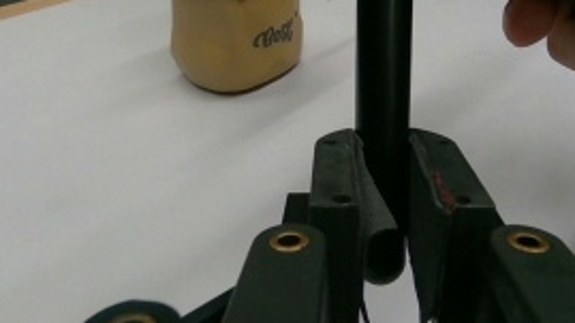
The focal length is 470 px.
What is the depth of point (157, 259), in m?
0.184
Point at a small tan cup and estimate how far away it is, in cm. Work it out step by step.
Location: (236, 11)
Edges: (175, 15), (298, 11)
Apparent size = sqrt((298 - 175)**2 + (15 - 11)**2) = 123 px
Real size ~ 7.3 cm
Distance from the camera = focal length * real size / apparent size = 470 * 7.3 / 123 = 27.9 cm
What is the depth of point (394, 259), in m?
0.088
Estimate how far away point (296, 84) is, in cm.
30.0
